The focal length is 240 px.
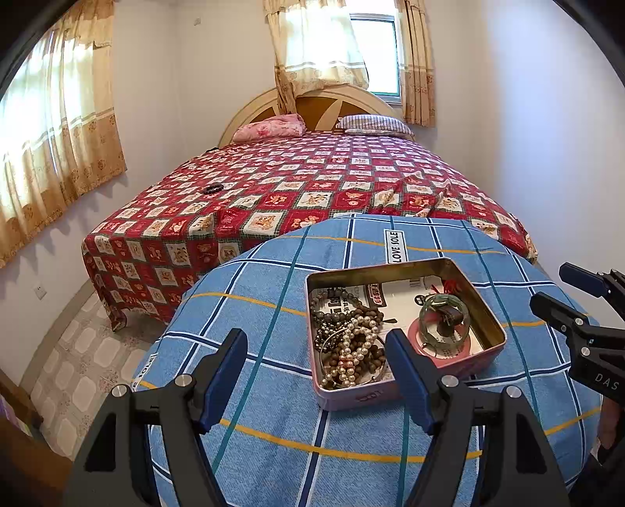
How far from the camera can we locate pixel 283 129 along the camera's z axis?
1716 mm

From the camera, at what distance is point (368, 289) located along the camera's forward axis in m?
0.309

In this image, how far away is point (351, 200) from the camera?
0.559m

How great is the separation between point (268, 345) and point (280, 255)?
16.1cm

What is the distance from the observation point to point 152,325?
1039 millimetres

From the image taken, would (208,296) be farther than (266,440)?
Yes

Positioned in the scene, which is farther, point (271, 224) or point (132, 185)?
point (132, 185)

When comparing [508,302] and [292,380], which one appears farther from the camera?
[508,302]

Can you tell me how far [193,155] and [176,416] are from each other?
9.519 feet

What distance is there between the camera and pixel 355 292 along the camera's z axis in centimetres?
30.7

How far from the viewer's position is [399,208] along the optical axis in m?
0.517

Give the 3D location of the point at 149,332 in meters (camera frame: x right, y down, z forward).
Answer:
(-0.860, 0.331, 1.004)

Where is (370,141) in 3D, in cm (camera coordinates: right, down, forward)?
(38.0, -86.5, 144.7)

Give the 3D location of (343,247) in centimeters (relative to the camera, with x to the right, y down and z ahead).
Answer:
(4.6, -3.5, 38.7)

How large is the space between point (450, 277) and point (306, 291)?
197 mm

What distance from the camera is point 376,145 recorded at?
4.353ft

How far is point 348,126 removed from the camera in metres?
1.746

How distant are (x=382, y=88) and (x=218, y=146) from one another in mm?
1793

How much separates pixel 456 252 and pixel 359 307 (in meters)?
0.224

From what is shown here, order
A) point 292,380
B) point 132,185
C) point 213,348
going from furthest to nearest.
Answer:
point 132,185 → point 213,348 → point 292,380

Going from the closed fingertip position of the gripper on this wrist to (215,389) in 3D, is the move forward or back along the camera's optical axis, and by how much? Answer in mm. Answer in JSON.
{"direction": "back", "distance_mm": 58}

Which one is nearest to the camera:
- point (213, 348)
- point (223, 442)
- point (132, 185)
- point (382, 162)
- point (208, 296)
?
point (223, 442)

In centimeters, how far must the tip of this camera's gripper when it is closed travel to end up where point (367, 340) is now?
10.8

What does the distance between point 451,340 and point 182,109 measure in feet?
9.768

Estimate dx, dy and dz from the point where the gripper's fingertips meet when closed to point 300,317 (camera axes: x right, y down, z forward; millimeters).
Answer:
(-18, 25, 158)

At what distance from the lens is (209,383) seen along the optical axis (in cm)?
7.2

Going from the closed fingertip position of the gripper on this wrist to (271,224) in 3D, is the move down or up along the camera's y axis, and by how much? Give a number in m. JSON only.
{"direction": "up", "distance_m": 0.132}
